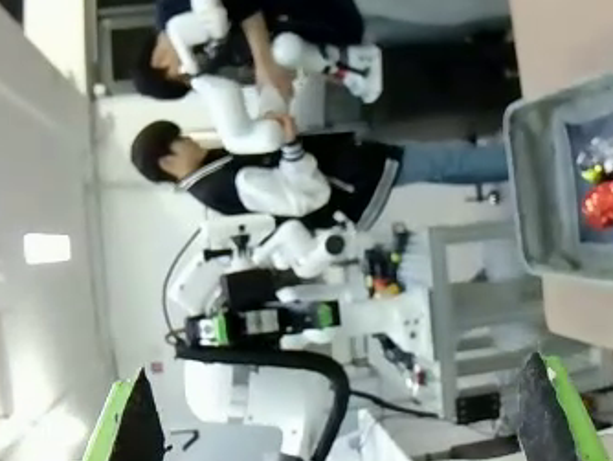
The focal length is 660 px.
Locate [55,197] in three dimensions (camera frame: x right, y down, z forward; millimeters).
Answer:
(-1908, -243, 4902)

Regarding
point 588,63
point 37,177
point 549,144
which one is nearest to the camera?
point 588,63

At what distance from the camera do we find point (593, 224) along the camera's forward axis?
74.5 cm

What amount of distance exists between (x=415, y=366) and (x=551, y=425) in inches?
82.25

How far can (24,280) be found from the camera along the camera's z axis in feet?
12.785

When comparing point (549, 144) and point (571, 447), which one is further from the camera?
point (549, 144)

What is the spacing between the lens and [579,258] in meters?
0.852

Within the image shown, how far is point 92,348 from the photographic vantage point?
17.695ft

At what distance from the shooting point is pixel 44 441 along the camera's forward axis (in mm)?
3697

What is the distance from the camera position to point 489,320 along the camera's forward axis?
2356mm

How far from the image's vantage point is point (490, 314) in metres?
2.367

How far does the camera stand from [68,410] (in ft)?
14.363

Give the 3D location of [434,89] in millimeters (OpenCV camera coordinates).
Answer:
(468, -515, 2407)

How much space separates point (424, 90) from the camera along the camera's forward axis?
7.895ft

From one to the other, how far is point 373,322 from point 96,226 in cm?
455.6

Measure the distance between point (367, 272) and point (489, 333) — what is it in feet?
1.707

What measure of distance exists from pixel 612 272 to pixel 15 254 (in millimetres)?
3732

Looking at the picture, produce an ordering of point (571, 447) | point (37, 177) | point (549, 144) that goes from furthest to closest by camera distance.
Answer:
point (37, 177) → point (549, 144) → point (571, 447)

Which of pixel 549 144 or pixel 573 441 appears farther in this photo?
pixel 549 144

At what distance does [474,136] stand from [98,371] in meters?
3.970

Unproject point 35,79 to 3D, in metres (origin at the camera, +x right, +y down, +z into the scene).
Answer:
(-2.017, -1.110, 4.668)

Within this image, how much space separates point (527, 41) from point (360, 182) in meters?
1.270

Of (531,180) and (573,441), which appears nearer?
(573,441)
